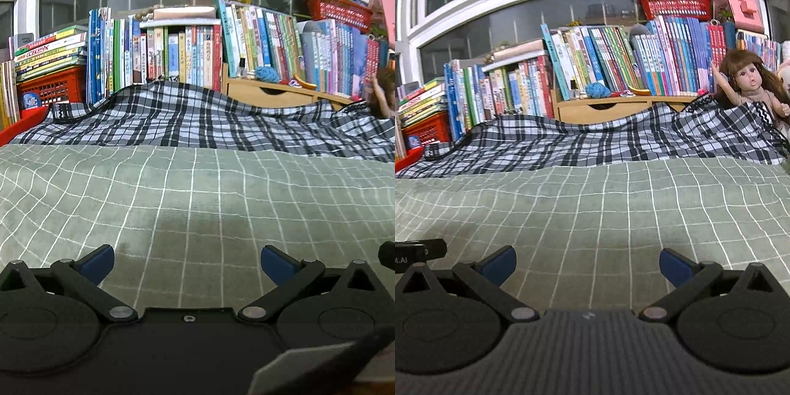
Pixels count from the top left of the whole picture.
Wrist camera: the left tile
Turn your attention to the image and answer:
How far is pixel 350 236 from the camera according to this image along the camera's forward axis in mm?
199

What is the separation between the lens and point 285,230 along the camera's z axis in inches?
8.22

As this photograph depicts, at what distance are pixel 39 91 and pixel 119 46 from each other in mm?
259

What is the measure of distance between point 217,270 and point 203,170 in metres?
0.14

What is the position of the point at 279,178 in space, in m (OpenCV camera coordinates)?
(0.104, -0.024, 0.275)

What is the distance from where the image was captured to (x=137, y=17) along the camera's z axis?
1.504 ft

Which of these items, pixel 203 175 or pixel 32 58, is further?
pixel 32 58

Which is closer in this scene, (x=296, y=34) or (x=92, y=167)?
(x=92, y=167)

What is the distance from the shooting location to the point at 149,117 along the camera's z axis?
0.50 m

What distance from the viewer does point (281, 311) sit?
62mm

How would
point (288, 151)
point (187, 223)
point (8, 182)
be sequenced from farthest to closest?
point (288, 151), point (8, 182), point (187, 223)

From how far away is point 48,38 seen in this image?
0.40 meters

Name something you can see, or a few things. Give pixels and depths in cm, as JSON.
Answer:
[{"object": "red crate", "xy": [54, 85], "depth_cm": 46.4}, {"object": "green checked bedspread", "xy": [190, 188], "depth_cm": 25.1}]

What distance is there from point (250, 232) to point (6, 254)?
0.24m

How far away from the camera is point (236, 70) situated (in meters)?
0.53

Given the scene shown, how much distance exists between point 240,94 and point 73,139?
398 millimetres

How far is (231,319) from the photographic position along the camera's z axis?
0.06 meters

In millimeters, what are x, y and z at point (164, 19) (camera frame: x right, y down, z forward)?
(-80, -451, 441)
